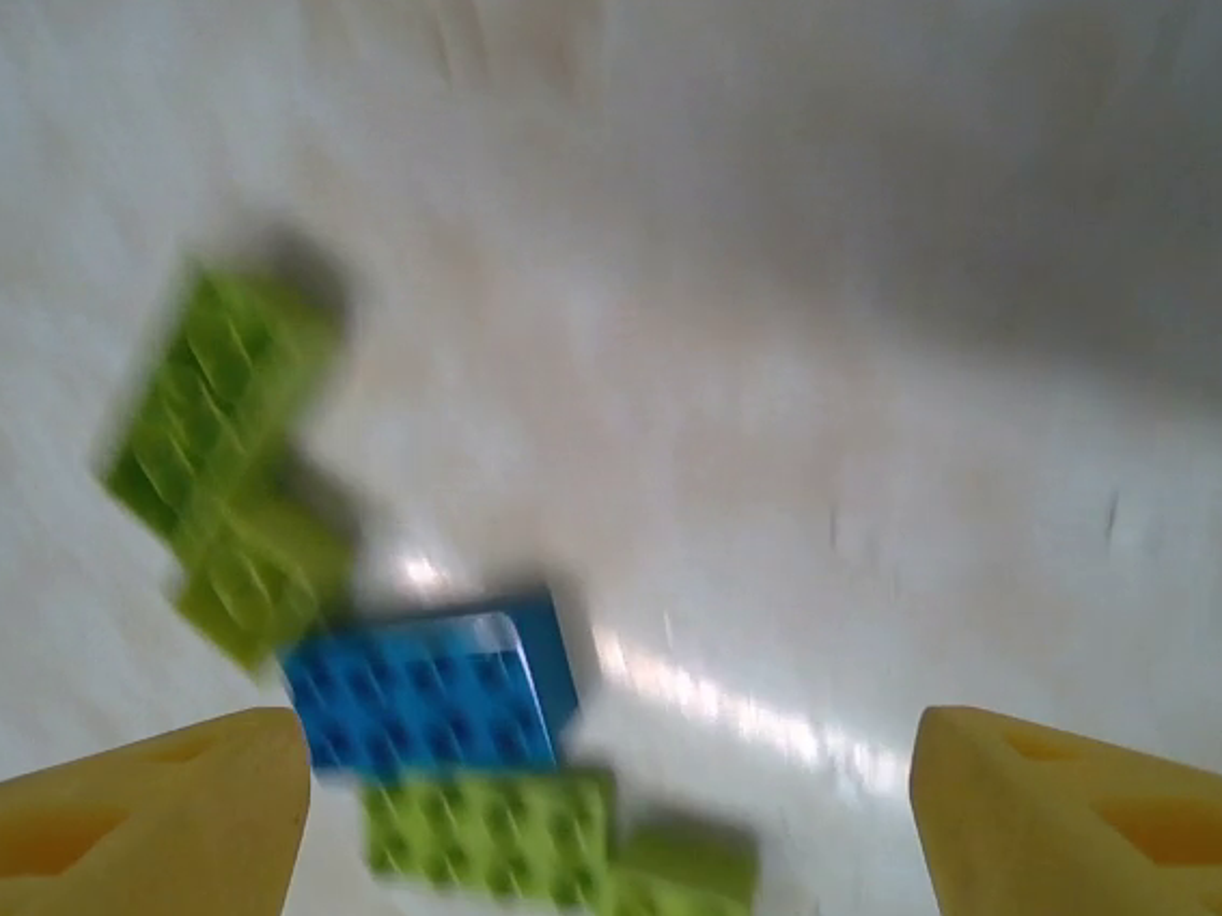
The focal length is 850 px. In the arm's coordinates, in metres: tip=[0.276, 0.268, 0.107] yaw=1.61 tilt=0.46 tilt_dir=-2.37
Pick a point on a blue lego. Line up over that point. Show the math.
Blue lego: pixel (434, 695)
Where the gripper would land: (745, 546)
Error right in the image ≈ -0.065 m
Error up in the image ≈ -0.034 m
Image right, in the arm's axes = (cos(yaw), sin(yaw)) = (cos(1.61), sin(1.61)) = (-0.039, 0.999)
Image up, in the arm's axes = (-sin(yaw), cos(yaw)) = (-0.999, -0.039)
Move = error right × image right + error up × image up = -0.065 × (-0.039, 0.999) + (-0.034) × (-0.999, -0.039) = (0.037, -0.064) m
New position = tip + move = (0.276, 0.268) + (0.037, -0.064) = (0.313, 0.204) m
Distance to move = √(0.037² + (-0.064)²) = 0.074 m
Lined up to begin with (within 0.02 m)? 0.074 ≥ 0.02, so no
